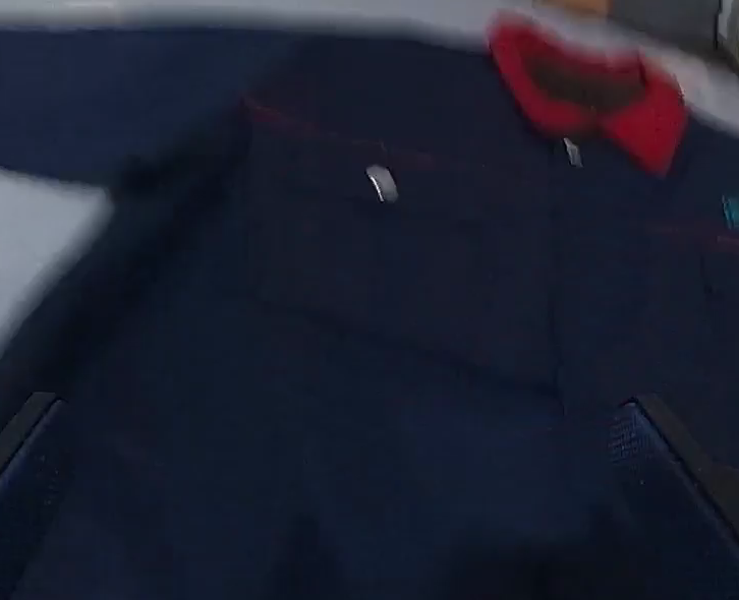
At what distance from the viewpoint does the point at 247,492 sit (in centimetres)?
24.7

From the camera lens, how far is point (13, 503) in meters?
0.082

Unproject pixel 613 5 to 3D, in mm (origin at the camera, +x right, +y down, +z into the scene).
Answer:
(273, -316, 598)

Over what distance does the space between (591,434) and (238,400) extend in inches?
6.51

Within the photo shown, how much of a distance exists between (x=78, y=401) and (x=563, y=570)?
8.56 inches

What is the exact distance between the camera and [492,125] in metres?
0.425

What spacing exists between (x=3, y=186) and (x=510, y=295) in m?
0.305

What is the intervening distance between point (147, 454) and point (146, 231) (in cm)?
11.3

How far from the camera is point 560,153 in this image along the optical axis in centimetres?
41.8

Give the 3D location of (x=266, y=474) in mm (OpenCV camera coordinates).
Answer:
(-42, 74, 254)

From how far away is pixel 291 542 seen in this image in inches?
9.32

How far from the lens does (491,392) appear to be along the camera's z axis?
0.960 feet

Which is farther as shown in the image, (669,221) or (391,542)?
(669,221)

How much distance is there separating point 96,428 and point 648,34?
0.676 metres

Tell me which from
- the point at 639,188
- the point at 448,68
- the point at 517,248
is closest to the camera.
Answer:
the point at 517,248

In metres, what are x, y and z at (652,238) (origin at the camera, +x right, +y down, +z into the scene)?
(0.181, -0.035, 0.370)

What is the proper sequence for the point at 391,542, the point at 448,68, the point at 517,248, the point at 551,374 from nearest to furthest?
the point at 391,542 < the point at 551,374 < the point at 517,248 < the point at 448,68

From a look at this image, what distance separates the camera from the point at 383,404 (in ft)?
0.925

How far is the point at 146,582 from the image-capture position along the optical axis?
21.5 cm

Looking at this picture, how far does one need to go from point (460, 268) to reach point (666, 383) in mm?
130

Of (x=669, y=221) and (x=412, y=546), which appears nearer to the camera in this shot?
(x=412, y=546)

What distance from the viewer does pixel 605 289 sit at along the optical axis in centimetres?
34.0

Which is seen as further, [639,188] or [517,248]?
[639,188]
